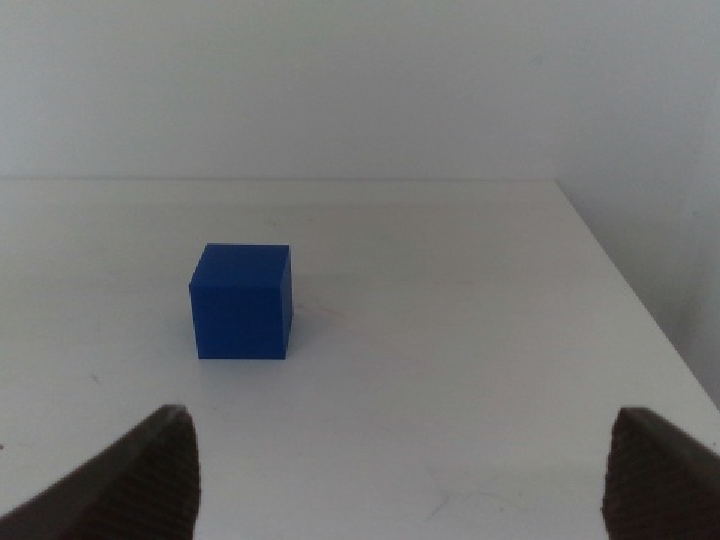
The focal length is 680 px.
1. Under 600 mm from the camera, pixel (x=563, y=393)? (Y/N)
Y.
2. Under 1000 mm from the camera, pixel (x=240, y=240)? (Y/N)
Y.
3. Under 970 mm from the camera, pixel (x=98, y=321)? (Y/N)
Y.
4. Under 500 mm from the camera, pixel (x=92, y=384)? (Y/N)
Y.
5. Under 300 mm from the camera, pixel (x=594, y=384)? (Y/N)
N.
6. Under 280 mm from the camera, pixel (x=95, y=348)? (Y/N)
N.
